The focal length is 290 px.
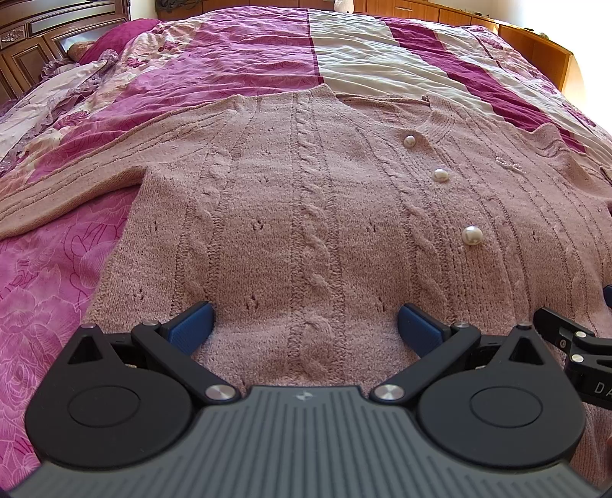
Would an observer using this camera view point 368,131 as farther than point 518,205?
Yes

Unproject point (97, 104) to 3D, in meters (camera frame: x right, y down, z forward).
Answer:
(-0.458, -0.300, 0.450)

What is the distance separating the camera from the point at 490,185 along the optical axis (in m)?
0.207

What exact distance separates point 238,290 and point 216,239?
0.130 ft

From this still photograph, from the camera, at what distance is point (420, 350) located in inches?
4.26

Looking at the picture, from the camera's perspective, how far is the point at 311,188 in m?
0.200

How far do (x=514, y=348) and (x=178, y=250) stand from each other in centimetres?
17.6

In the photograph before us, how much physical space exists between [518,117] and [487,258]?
38.5 centimetres

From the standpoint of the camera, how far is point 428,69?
1.706 feet

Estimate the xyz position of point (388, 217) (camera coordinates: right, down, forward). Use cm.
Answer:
(5.3, -1.5, 18.0)

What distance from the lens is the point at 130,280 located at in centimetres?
14.5

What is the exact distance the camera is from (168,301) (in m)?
0.141

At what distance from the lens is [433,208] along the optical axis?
0.594 ft

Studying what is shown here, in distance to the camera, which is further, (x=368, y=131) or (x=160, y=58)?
(x=160, y=58)

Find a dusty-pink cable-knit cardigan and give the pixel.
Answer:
(306,214)

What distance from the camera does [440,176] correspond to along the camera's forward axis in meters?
0.206

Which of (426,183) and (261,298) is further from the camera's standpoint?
(426,183)

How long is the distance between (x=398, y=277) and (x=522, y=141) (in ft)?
1.045
